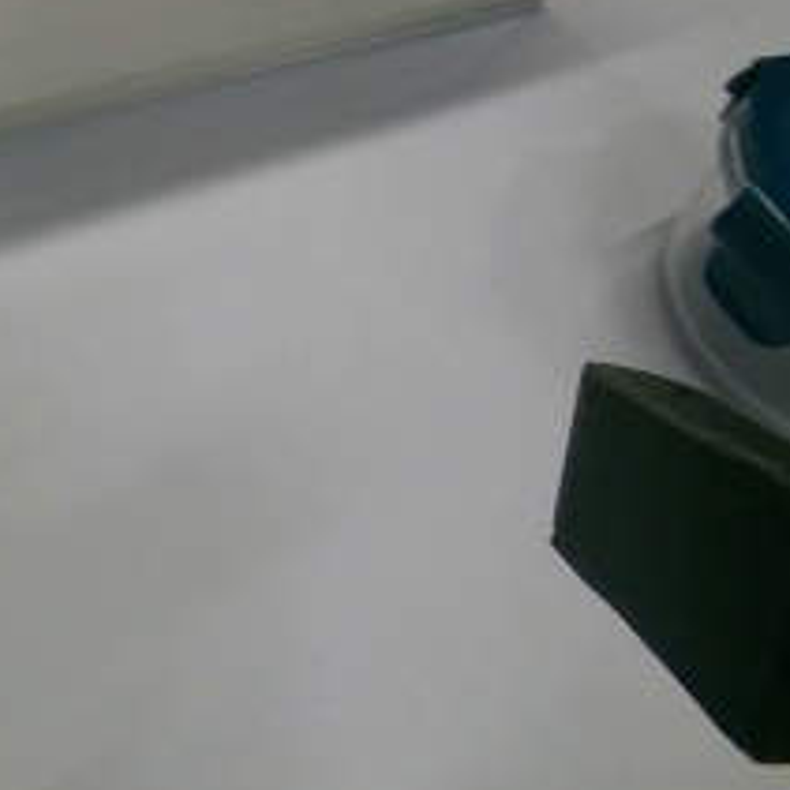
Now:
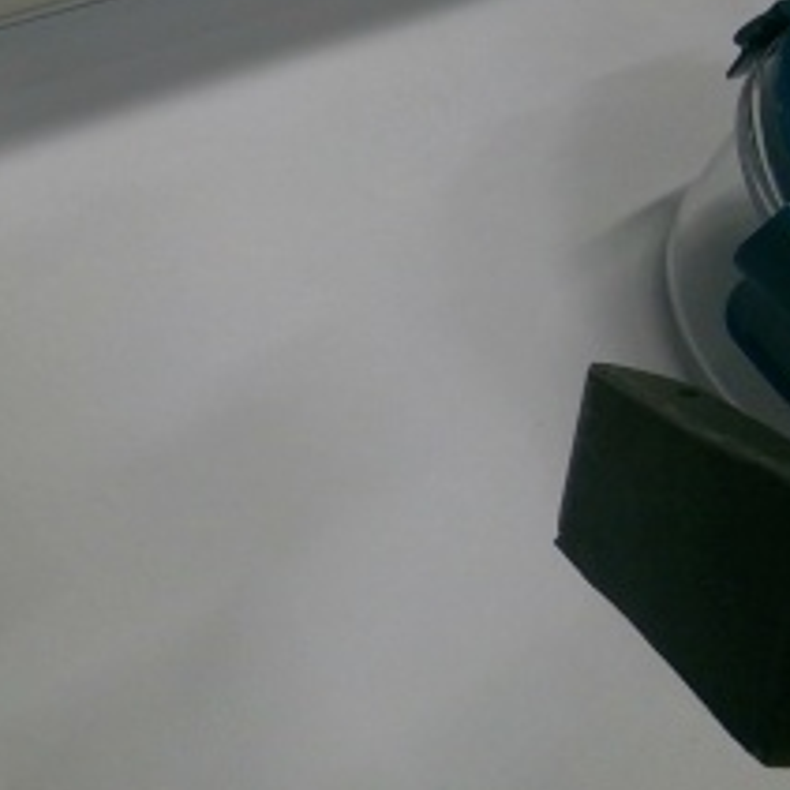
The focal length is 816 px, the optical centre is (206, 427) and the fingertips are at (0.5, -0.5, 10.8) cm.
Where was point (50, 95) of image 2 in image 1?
[66, 193]
